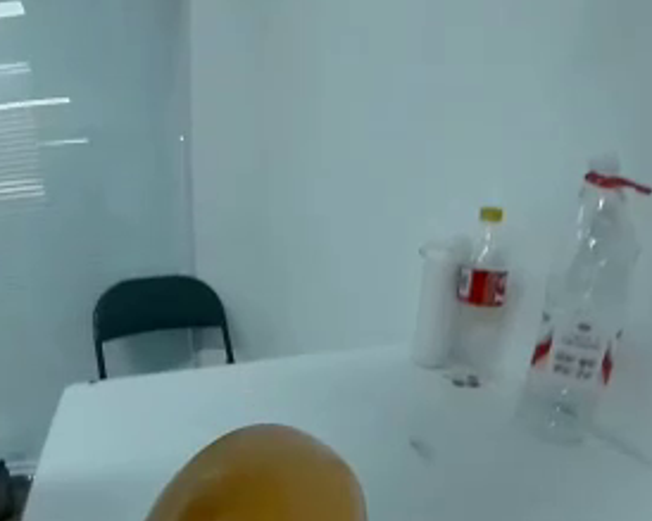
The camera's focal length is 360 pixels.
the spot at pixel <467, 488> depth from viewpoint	28 cm
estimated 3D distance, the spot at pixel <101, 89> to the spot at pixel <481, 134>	115 cm
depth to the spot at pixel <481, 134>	55 cm
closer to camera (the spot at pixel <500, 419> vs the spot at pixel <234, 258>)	The spot at pixel <500, 419>
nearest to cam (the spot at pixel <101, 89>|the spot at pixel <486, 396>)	The spot at pixel <486, 396>
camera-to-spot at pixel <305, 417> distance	38 cm
